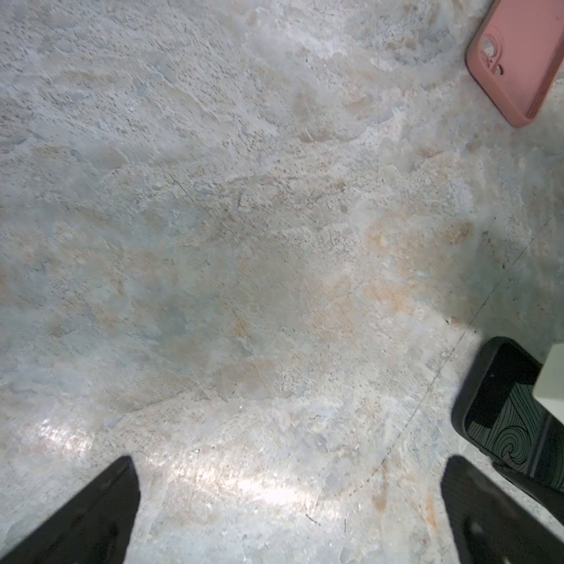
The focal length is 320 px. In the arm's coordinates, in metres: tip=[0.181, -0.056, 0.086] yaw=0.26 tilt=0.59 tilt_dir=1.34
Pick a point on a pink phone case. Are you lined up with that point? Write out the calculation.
Pink phone case: pixel (518, 48)
Going straight down, the gripper lands at: (238, 396)
Gap right in the picture ≈ 0.221 m
Gap up in the picture ≈ 0.236 m
Picture right, in the arm's axes = (cos(yaw), sin(yaw)) = (cos(0.26), sin(0.26)) = (0.966, 0.257)
Picture up, in the arm's axes = (-sin(yaw), cos(yaw)) = (-0.257, 0.966)
Move = gap right · picture right + gap up · picture up = 0.221 · (0.966, 0.257) + 0.236 · (-0.257, 0.966) = (0.153, 0.285) m
New position = tip + move = (0.181, -0.056) + (0.153, 0.285) = (0.334, 0.229) m
Distance to move = √(0.153² + 0.285²) = 0.323 m
Lined up (within 0.02 m)? 0.323 ≥ 0.02, so no
